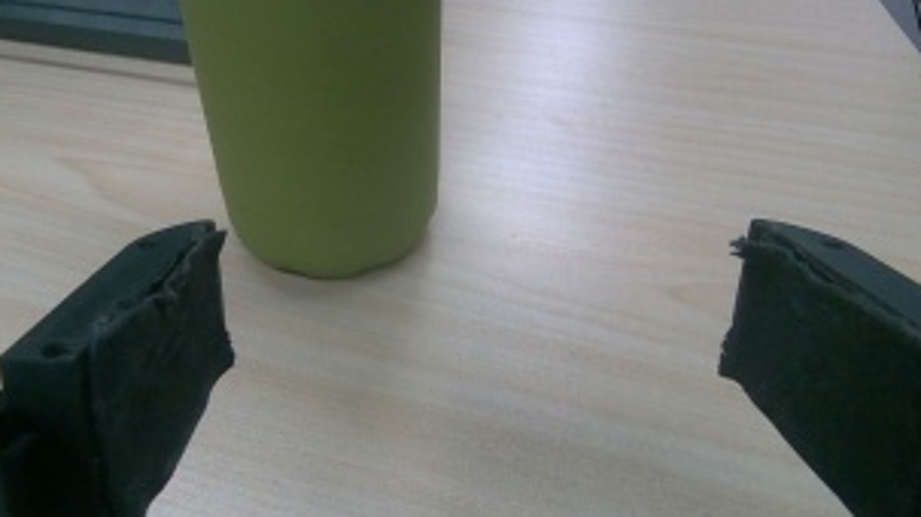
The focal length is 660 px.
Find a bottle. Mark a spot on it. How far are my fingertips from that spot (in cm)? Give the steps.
Where the fingertips would meet: pixel (467, 247), depth ≈ 11.2 cm
Bottle: pixel (320, 59), depth ≈ 16.7 cm
Forward = object depth - fingertip depth = 16.7 - 11.2 = 5.5 cm
Right of the fingertips ≈ -3.3 cm
Down from the fingertips ≈ -4.4 cm
Total distance = √(forward² + right² + down²) = √(5.5² + (-3.3)² + (-4.4)²) = 7.8 cm
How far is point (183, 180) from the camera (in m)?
0.254
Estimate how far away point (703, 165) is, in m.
0.266
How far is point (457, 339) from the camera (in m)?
0.191
